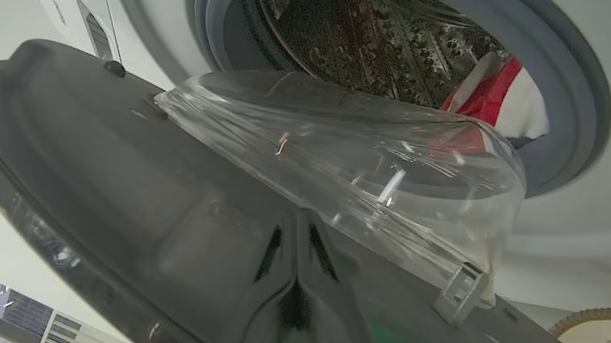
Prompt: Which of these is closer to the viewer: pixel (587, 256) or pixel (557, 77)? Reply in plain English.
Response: Between pixel (587, 256) and pixel (557, 77), the one closer to the camera is pixel (557, 77).

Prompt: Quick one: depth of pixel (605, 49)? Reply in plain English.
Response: The range from the camera to pixel (605, 49) is 16.6 centimetres.

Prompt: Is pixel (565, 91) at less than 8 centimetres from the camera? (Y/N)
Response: N

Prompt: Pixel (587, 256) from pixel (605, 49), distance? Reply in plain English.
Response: From pixel (587, 256) to pixel (605, 49) it is 24.2 centimetres.

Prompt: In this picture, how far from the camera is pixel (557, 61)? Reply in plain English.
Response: The range from the camera to pixel (557, 61) is 17.9 centimetres.

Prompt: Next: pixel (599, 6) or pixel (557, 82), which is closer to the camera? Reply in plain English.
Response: Between pixel (599, 6) and pixel (557, 82), the one more in the foreground is pixel (599, 6).

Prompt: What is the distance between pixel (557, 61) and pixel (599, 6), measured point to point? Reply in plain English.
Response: The real-world distance between pixel (557, 61) and pixel (599, 6) is approximately 3.1 centimetres.

